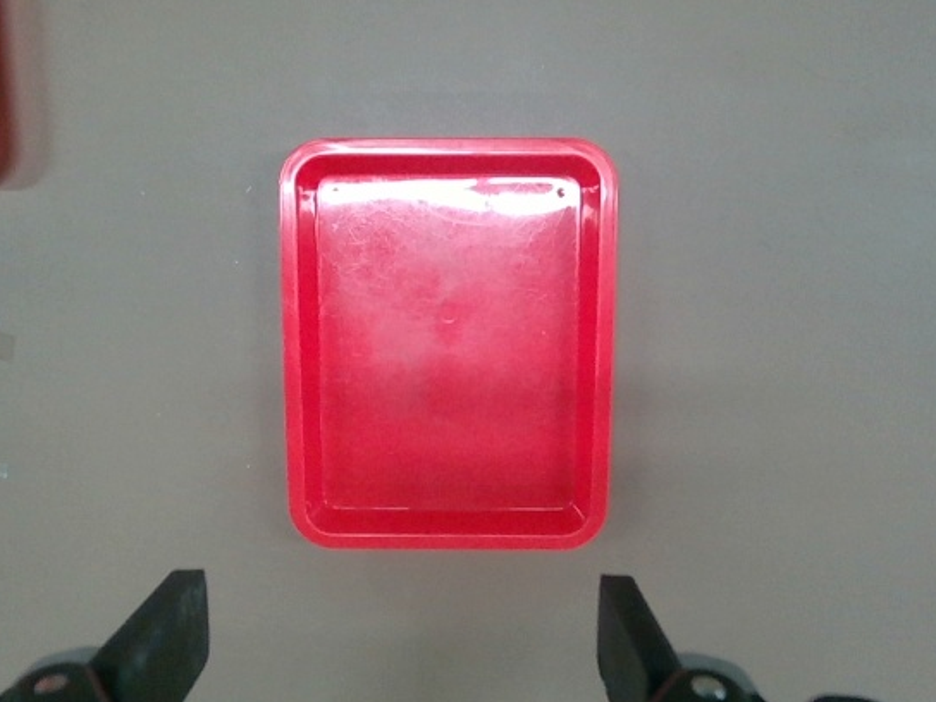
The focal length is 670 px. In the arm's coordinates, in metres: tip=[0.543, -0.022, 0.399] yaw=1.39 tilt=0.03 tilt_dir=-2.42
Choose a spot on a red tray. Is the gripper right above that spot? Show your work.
Red tray: at (446, 265)
Going straight down, the gripper lands at: (446, 370)
Offset right in the image ≈ 0.001 m
Offset up in the image ≈ 0.088 m
Image right, in the arm's axes = (cos(yaw), sin(yaw)) = (cos(1.39), sin(1.39)) = (0.180, 0.984)
Image up, in the arm's axes = (-sin(yaw), cos(yaw)) = (-0.984, 0.180)
Move = offset right × image right + offset up × image up = 0.001 × (0.180, 0.984) + 0.088 × (-0.984, 0.180) = (-0.086, 0.017) m
Goal = tip + move = (0.543, -0.022) + (-0.086, 0.017) = (0.457, -0.005) m
Distance to move = √((-0.086)² + 0.017²) = 0.088 m
Lined up (within 0.02 m)? 0.088 ≥ 0.02, so no
